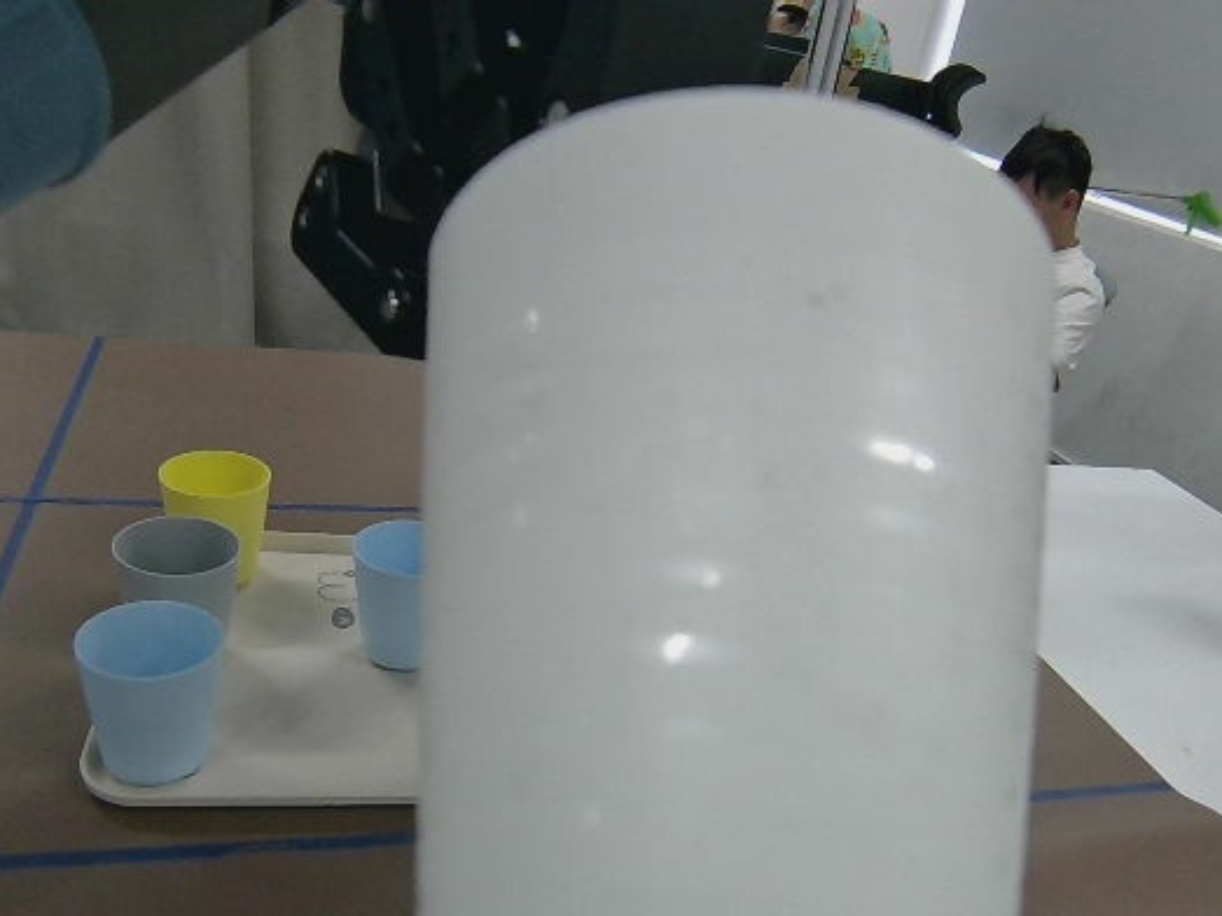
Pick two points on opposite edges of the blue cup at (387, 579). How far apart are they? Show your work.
True size ≈ 10.2 cm
Edge pixels: (387, 522), (387, 667)
Size in the image = 667 − 522 = 145 px
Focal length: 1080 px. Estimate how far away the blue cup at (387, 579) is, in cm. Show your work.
Depth = focal length × true size / size in the image = 1080 × 10.2 / 145 = 76.0 cm
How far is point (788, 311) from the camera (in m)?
0.126
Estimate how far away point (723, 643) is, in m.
0.118
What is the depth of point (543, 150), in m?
0.141
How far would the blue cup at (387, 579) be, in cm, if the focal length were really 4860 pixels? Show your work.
Depth = focal length × true size / size in the image = 4860 × 10.2 / 145 = 341.9 cm
